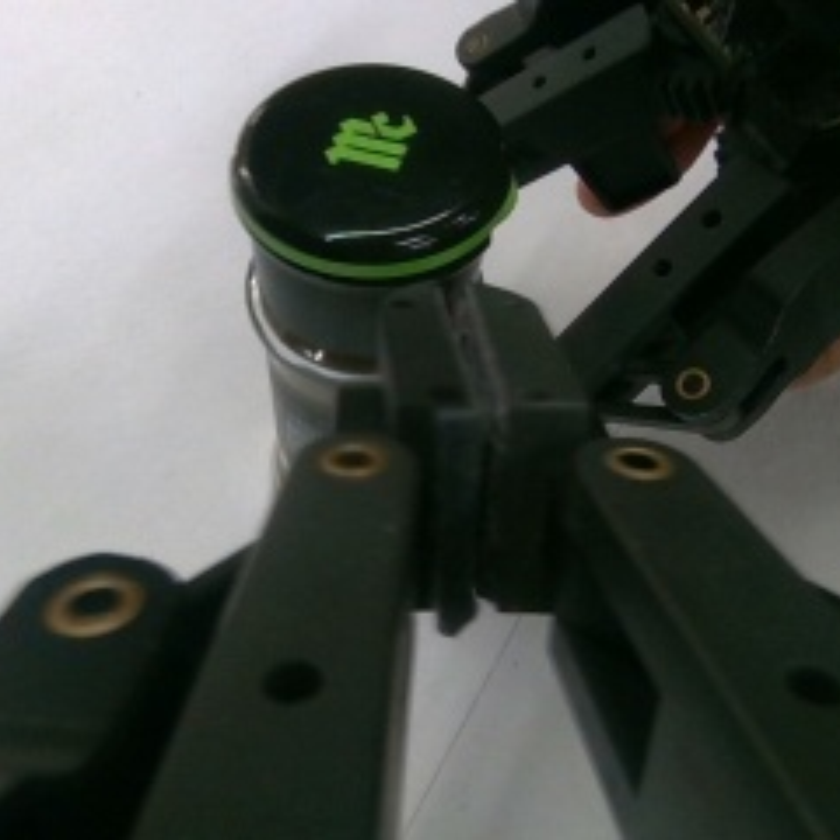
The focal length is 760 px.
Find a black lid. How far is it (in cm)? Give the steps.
Location: (372, 183)
Opposite edges: (232, 175), (509, 175)
Size in pixels = 509 - 232 = 277 px
Actual size ≈ 4.0 cm
Distance from the camera = focal length * actual size / size in pixels = 760 * 4.0 / 277 = 11.0 cm
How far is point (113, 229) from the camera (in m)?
0.238
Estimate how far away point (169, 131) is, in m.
0.261
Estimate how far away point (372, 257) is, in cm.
10.4
